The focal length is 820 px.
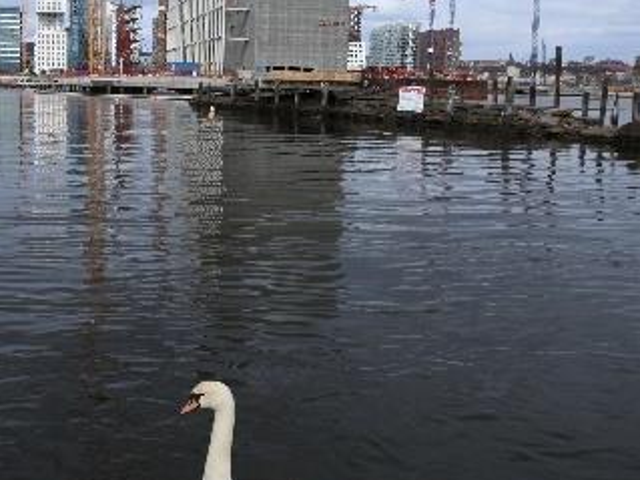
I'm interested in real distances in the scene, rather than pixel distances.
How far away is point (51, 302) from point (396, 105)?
60873mm

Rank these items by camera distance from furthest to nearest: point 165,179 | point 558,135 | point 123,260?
1. point 558,135
2. point 165,179
3. point 123,260

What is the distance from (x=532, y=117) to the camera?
2123 inches

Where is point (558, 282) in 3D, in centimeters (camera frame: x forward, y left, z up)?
(1522, -404, -67)

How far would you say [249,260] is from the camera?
15733 millimetres

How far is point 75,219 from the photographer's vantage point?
18.7 meters

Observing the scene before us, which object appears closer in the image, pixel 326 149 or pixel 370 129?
pixel 326 149

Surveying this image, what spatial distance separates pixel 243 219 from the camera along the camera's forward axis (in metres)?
20.2

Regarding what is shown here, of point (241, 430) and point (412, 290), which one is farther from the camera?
point (412, 290)

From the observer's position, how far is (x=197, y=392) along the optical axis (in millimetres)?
6758

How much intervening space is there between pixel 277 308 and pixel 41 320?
11.6 ft

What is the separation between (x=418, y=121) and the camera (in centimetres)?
6334

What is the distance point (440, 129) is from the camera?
196ft

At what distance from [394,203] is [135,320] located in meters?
13.3

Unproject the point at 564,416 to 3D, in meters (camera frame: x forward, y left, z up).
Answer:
(9.39, -2.50, -1.81)

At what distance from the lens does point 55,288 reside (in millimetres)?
12672

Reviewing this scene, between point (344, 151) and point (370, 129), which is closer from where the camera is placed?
point (344, 151)

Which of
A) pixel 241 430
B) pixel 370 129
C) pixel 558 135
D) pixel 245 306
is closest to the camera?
pixel 241 430

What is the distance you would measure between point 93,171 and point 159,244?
538 inches

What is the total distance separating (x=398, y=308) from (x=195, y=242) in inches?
222

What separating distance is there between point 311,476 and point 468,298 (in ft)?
22.0

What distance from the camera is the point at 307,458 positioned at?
25.9 feet

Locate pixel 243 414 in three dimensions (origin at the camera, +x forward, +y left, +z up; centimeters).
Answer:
(871, 82, -180)
